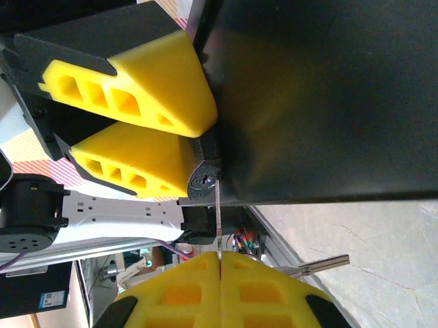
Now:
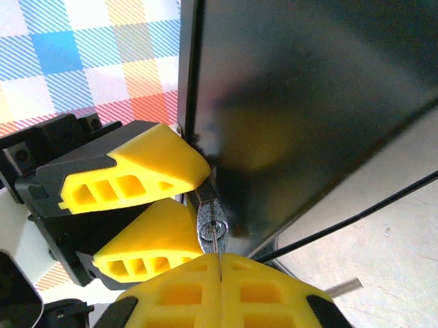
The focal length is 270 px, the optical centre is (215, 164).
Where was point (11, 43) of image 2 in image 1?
out of view
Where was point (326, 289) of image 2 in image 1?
[292, 231]
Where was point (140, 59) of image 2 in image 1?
out of view
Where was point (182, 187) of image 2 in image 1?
moved
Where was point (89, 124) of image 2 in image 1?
out of view
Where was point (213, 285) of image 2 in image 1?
on the gripper
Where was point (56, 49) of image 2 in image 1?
out of view
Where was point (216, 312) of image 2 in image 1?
on the gripper
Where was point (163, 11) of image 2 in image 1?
out of view
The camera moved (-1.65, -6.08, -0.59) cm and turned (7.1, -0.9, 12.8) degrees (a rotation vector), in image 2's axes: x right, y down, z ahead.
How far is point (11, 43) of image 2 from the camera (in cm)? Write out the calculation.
Same point in image 1: out of view, so can't triangulate
Depth by eye ≈ 58.5 cm
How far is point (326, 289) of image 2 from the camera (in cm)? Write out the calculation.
Same point in image 1: (292, 231)
Lens distortion: small
With the camera's turn undone = (292, 231) rotated by (-7.1, 0.9, -12.8) degrees = (317, 248)
Disparity in y = 248 - 289 = -41 px
Pixels from centre = 248 - 164 = 84 px
Depth = (focal length * move down - pixels from centre * move ahead) / disparity = (270 * (-6.08) - 84 * (-0.59)) / (-41) = (-1641.6 - (-49.56)) / (-41) = -1592.04 / (-41) = 38.8 cm
